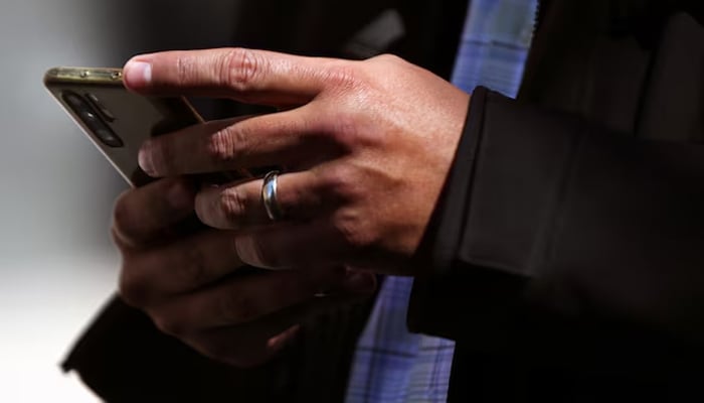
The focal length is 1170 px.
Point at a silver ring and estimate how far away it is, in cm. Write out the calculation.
Position in the image: (271, 196)
Edges: (269, 172), (274, 220)
Apparent size = sqrt((274 - 269)**2 + (220 - 172)**2) = 48 px
Actual size ~ 1.9 cm
Depth = focal length * actual size / apparent size = 1170 * 1.9 / 48 = 46.3 cm
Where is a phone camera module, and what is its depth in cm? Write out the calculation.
Position in the image: (92, 119)
Edges: (65, 91), (118, 146)
Apparent size = sqrt((118 - 65)**2 + (146 - 91)**2) = 76 px
Actual size ~ 3.4 cm
Depth = focal length * actual size / apparent size = 1170 * 3.4 / 76 = 52.3 cm
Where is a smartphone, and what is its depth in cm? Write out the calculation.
Position in the image: (121, 117)
Edges: (44, 75), (247, 175)
Apparent size = sqrt((247 - 44)**2 + (175 - 75)**2) = 226 px
Actual size ~ 9.8 cm
Depth = focal length * actual size / apparent size = 1170 * 9.8 / 226 = 50.7 cm
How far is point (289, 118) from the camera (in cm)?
47.4
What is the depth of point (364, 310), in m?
0.614
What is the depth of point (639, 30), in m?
0.505
